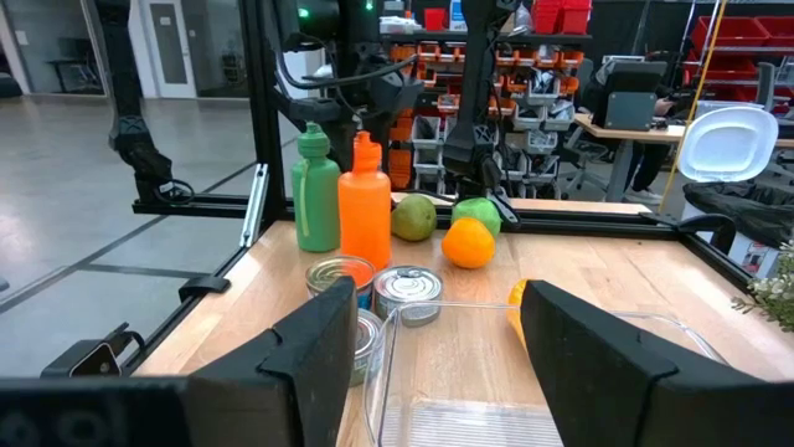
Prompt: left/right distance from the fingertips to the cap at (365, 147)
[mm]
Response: Left by 54mm.

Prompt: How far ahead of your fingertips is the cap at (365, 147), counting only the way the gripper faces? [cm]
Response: About 41.8cm.

